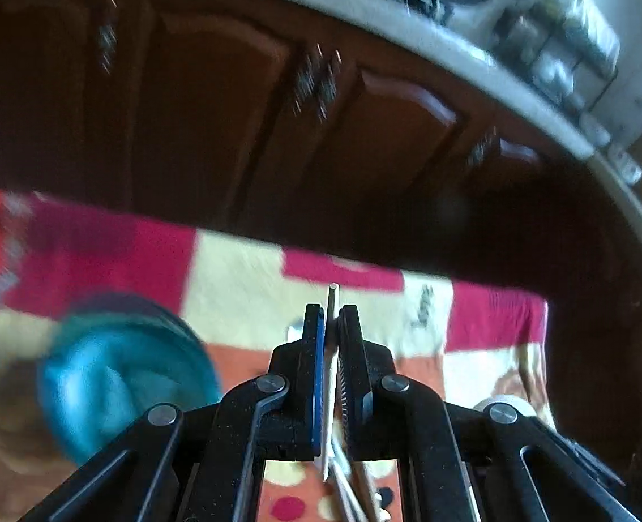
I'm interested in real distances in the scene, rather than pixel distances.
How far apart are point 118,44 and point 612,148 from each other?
145.7 cm

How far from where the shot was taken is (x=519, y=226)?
989mm

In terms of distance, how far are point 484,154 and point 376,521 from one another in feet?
2.608

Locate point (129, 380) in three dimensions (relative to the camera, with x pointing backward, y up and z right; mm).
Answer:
(-216, -89, -139)

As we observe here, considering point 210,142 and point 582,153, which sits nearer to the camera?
point 210,142

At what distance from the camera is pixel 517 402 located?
1.500ft

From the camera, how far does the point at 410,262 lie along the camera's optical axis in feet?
3.619

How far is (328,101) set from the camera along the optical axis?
63.3 centimetres

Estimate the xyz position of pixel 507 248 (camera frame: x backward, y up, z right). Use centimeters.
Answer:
(-102.6, 3.1, 60.8)

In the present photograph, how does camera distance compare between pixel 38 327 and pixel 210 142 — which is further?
pixel 210 142

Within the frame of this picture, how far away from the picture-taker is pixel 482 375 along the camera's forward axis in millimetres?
464

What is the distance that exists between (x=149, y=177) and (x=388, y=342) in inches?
25.62

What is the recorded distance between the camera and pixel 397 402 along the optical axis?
3.02 inches

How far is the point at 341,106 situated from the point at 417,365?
0.499m

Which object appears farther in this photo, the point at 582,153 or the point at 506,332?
the point at 582,153

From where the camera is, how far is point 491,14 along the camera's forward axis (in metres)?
0.915

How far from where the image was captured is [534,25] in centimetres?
83.7

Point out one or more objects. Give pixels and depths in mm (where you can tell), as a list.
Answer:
- thin pale stick (333, 296)
- teal cup (124, 372): 214 mm
- patterned cloth (242, 276): 363 mm
